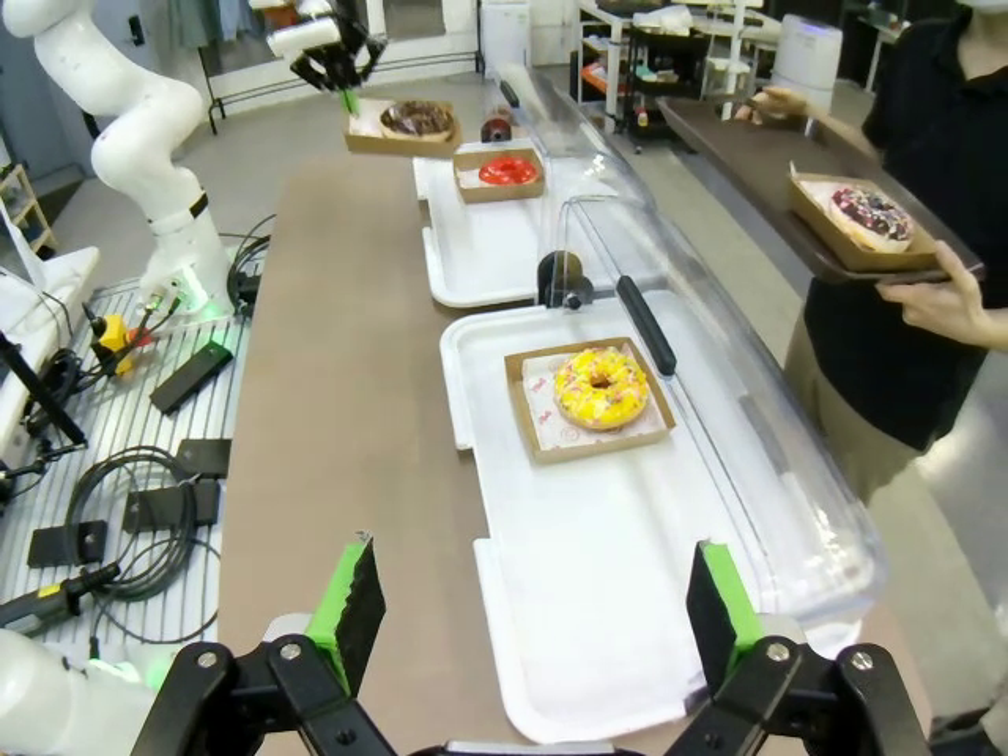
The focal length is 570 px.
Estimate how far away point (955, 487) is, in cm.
141.3
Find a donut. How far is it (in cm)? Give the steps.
Location: (604, 392)
Opposite edges: (555, 392), (646, 385)
Apparent size = sqrt((646 - 555)^2 + (392 - 385)^2) = 91 px
True size ≈ 9.2 cm
Depth = focal length * true size / apparent size = 570 * 9.2 / 91 = 57.6 cm
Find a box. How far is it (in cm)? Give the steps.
Location: (512, 363)
Opposite edges: (515, 413), (658, 384)
Apparent size = sqrt((658 - 515)^2 + (413 - 384)^2) = 146 px
True size ≈ 14.9 cm
Depth = focal length * true size / apparent size = 570 * 14.9 / 146 = 58.2 cm
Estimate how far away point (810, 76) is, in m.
2.55
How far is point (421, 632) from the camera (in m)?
0.44
